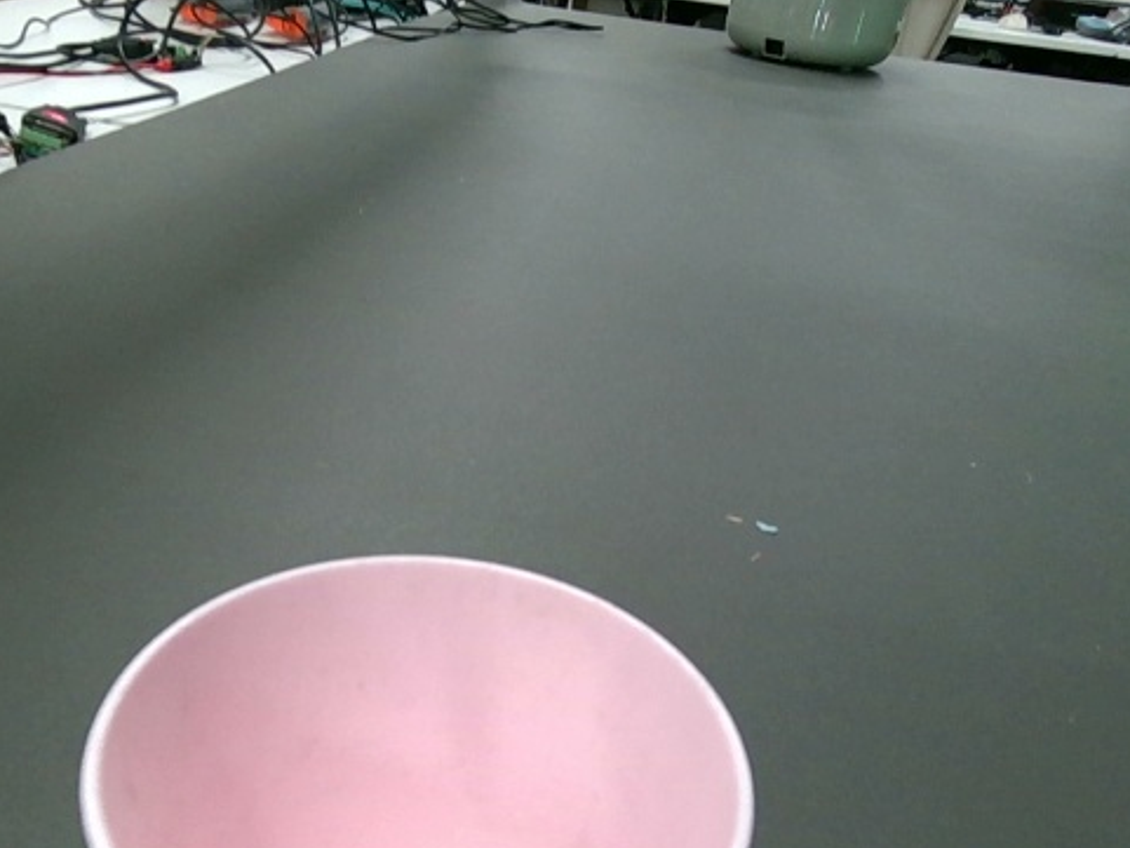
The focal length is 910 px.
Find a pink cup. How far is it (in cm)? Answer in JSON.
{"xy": [419, 806], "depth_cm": 15.4}
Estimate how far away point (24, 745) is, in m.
0.198
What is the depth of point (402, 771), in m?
0.151
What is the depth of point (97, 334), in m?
0.369
